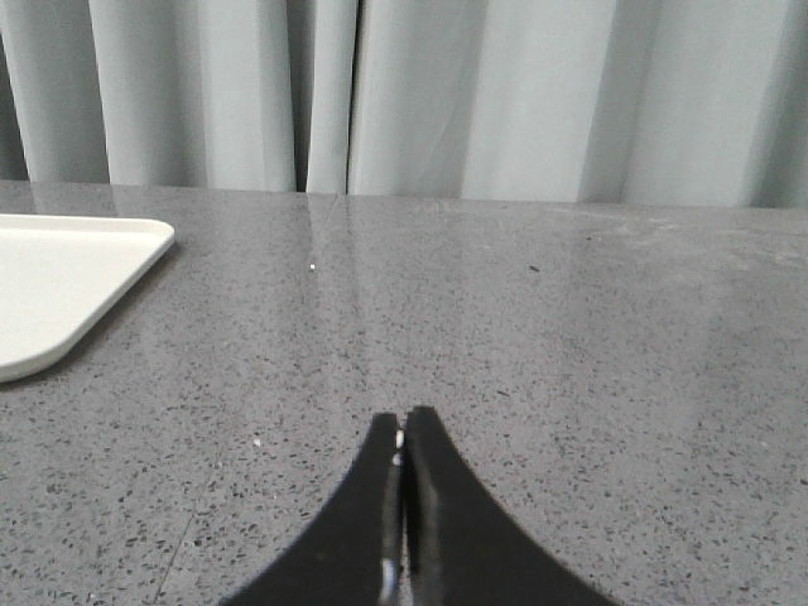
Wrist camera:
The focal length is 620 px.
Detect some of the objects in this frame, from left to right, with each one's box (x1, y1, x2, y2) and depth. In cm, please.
- white curtain: [0, 0, 808, 206], 60.5 cm
- white tray: [0, 215, 174, 383], 41.0 cm

